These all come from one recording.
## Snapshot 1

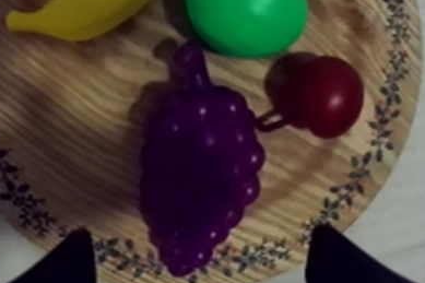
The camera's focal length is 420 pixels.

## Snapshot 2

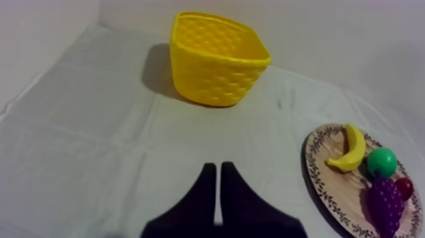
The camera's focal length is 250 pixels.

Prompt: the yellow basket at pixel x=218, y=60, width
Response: ~170 mm.

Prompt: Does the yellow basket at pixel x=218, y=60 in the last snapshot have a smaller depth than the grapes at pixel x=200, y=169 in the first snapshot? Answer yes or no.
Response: No.

